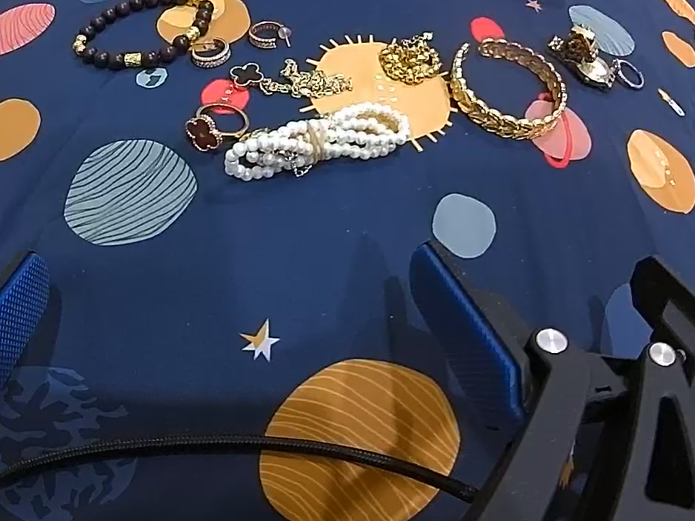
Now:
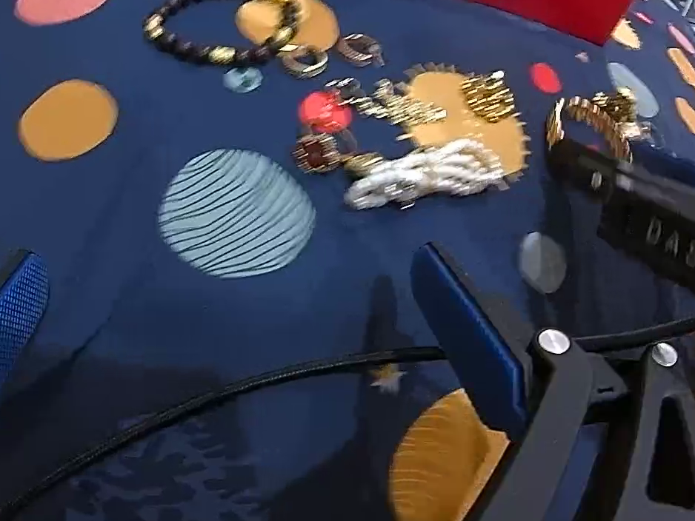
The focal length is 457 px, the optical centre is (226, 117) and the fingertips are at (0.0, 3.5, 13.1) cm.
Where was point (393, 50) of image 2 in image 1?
[303, 30]
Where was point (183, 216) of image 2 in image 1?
[82, 199]
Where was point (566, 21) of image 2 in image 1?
out of view
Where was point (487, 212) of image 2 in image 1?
[393, 173]
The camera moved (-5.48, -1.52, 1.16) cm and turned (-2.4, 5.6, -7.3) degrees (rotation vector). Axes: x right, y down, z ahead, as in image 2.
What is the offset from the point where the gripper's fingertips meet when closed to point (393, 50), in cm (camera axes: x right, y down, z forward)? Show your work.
Same point in image 1: (303, 30)
Lens distortion: small
Without the rotation = (303, 30) rotated by (2.4, -5.6, 7.3) degrees = (270, 19)
Disparity in x = 270 − 393 = -123 px
Pixels from centre = 270 − 226 = 44 px
Depth = (focal length × move right − pixels from centre × move ahead) ÷ disparity = (457 × (-5.48) − 44 × 1.16) ÷ (-123) = (-2504.36 − 51.04) ÷ (-123) = -2555.4 ÷ (-123) = 20.8 cm
Right of the camera ≈ 8.0 cm
Down from the camera ≈ -3.2 cm
From the fingertips = (right, down, depth) − fingertips = (8.0, -3.2, 20.8) − (0.0, 3.5, 13.1) = (8.0, -6.7, 7.7) cm
Between the fingers? no
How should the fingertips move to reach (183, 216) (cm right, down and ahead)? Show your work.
Same point in image 1: (82, 199)
Lens distortion: small
Without the rotation = (82, 199) rotated by (2.4, -5.6, 7.3) degrees = (24, 160)
Disparity in x = 24 − 183 = -159 px
Pixels from centre = 24 − 226 = -202 px
Depth = (focal length × move right − pixels from centre × move ahead) ÷ disparity = (457 × (-5.48) − (-202) × 1.16) ÷ (-159) = (-2504.36 − (-234.32)) ÷ (-159) = -2270.04 ÷ (-159) = 14.3 cm
Right of the camera = (x − centre x) × depth ÷ focal length = (183 − 226) × 14.3 ÷ 457 = -1.3 cm
Down from the camera = (y − centre y) × depth ÷ focal length = (216 − 117) × 14.3 ÷ 457 = 3.1 cm
From the fingertips = (right, down, depth) − fingertips = (-1.3, 3.1, 14.3) − (0.0, 3.5, 13.1) = (-1.3, -0.4, 1.2) cm
Between the fingers? maybe
